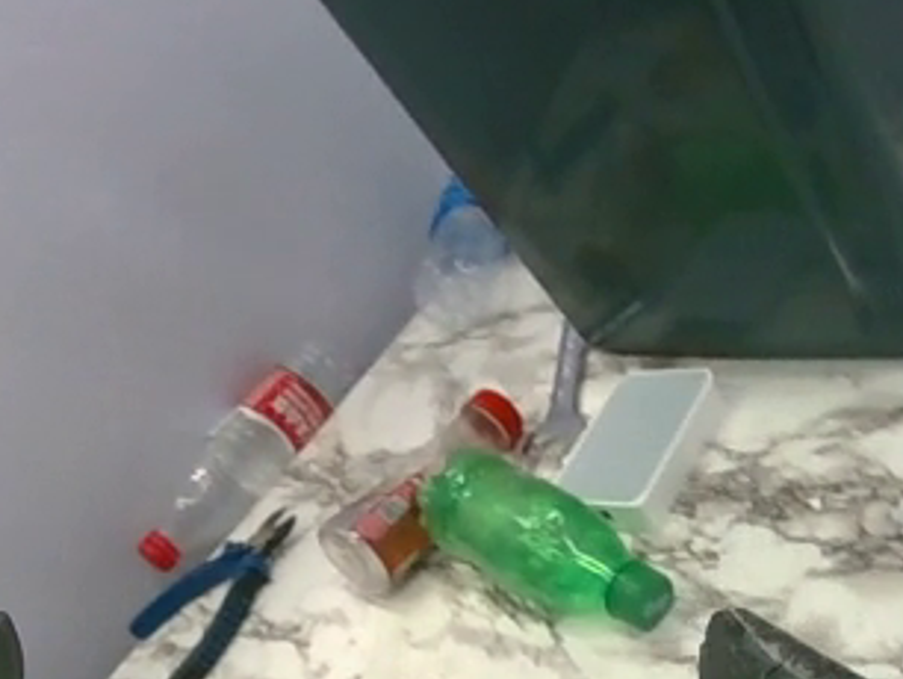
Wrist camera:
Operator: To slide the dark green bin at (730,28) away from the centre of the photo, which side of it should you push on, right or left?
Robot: left
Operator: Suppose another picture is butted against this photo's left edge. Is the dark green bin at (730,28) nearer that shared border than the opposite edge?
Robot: no
